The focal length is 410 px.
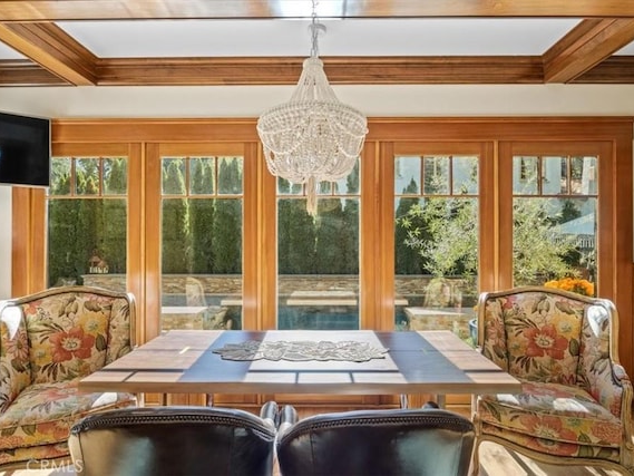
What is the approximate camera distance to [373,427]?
97 cm

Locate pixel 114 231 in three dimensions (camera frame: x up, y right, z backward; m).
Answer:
(0.05, -1.66, -3.35)

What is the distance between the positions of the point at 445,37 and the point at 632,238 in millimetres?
2132

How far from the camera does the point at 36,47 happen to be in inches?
101

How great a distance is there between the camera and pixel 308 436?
98 cm

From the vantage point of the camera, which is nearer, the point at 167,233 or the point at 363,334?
the point at 363,334

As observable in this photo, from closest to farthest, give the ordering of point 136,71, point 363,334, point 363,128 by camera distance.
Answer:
1. point 363,128
2. point 363,334
3. point 136,71

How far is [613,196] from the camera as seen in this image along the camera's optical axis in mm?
3216

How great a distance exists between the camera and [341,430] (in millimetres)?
972

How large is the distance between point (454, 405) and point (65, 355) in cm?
279

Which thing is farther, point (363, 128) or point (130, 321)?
point (130, 321)

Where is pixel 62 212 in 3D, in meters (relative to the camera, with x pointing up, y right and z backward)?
(0.21, -2.08, -3.36)

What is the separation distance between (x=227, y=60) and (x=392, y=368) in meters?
2.53

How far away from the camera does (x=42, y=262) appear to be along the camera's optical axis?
3.33 m

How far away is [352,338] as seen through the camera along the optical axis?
245 centimetres

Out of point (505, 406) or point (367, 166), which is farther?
point (367, 166)

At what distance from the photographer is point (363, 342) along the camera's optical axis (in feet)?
7.70

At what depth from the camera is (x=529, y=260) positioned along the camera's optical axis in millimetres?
3295

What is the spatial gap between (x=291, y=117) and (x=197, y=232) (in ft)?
5.58

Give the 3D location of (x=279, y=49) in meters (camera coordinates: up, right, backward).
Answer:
(1.36, -0.27, -2.97)

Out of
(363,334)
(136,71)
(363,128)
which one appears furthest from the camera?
(136,71)

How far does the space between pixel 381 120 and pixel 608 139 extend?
1780 mm

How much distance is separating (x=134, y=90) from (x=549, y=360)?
356cm
